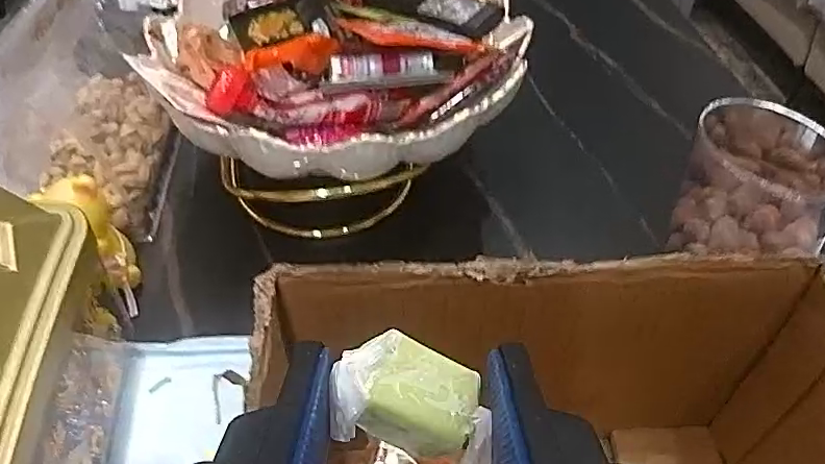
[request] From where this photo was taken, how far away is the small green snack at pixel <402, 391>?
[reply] 11.0 centimetres
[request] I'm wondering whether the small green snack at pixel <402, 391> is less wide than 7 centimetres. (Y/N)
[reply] Y
